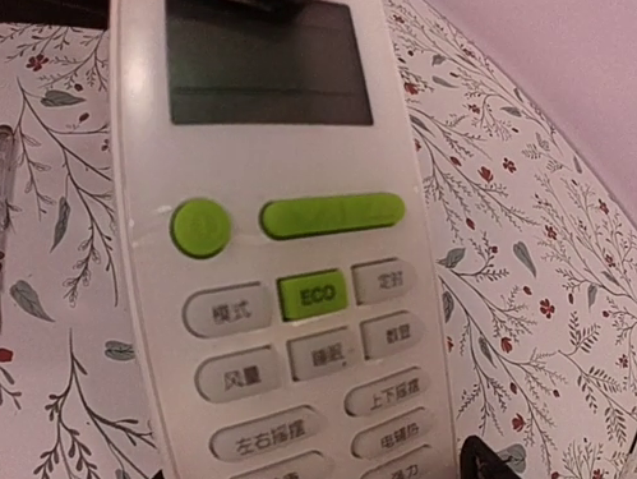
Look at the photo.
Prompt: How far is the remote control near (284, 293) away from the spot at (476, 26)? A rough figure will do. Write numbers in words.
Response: Five hundred sixty-one millimetres

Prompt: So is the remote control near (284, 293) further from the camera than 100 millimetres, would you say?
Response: No

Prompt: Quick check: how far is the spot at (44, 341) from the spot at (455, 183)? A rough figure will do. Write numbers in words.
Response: Three hundred eight millimetres

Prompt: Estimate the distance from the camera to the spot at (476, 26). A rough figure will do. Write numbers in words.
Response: Four hundred ninety-nine millimetres

